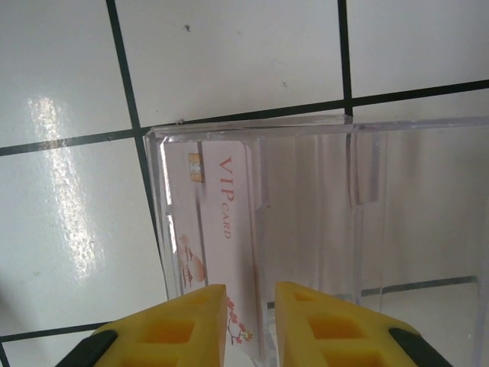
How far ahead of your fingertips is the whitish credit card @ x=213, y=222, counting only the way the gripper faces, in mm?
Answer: 29
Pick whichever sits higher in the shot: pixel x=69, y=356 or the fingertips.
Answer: the fingertips
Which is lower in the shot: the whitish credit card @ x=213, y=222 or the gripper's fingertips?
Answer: the gripper's fingertips
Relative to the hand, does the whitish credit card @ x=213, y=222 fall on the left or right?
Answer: left
